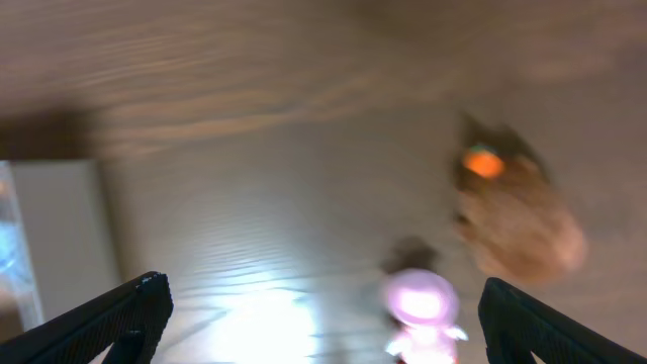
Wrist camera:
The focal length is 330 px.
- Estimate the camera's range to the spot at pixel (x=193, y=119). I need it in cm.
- 33 cm.
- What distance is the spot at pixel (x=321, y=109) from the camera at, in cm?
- 33 cm.
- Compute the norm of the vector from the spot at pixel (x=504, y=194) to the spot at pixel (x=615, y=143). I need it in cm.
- 15 cm.
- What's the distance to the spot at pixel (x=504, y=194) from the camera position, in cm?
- 31 cm.
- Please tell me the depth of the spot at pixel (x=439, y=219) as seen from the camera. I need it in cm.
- 34 cm.
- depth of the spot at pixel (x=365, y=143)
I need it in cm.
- 34 cm.
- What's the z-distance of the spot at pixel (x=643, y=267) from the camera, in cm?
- 35 cm.
